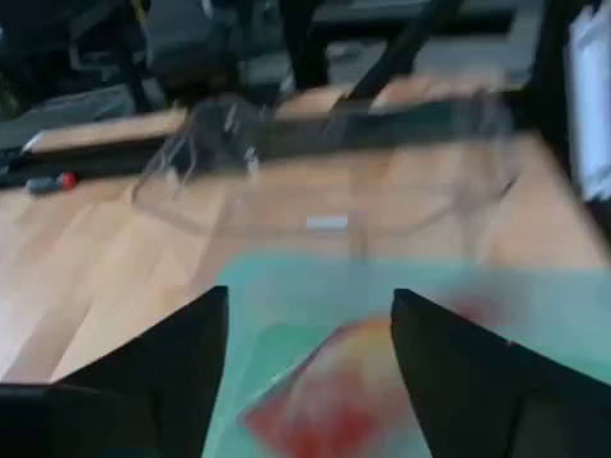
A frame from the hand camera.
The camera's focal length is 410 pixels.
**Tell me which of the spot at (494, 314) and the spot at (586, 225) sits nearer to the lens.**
the spot at (494, 314)

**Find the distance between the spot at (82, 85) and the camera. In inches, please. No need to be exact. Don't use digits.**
one hundred twenty-eight inches

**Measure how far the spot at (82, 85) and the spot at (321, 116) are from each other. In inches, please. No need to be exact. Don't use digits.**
one hundred thirty-nine inches

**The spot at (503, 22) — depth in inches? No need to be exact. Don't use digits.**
twenty-three inches

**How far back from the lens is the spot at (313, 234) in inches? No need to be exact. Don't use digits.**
fifteen inches

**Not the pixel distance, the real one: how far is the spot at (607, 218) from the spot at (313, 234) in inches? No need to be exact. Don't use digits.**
nine inches

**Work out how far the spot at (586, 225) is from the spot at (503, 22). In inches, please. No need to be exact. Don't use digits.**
fifteen inches

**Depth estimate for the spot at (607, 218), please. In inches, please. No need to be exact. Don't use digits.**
fourteen inches

